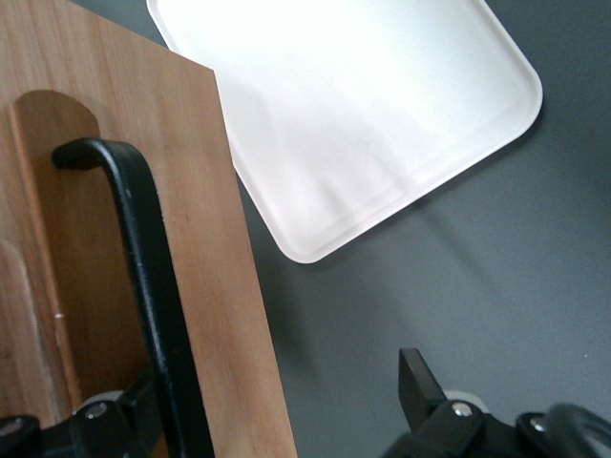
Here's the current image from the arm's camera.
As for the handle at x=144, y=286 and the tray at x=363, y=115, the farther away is the tray.
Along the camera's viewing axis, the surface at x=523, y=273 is 11.8 inches out.
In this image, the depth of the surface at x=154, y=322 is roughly 4.4 inches.
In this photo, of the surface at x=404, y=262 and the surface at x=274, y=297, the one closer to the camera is the surface at x=404, y=262.
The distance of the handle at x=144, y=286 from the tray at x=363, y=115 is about 11.0 inches.
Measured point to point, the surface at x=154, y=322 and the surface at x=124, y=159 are 2.0 inches apart.
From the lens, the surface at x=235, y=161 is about 16.0 inches away.
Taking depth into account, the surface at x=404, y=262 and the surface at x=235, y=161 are 8.3 inches apart.
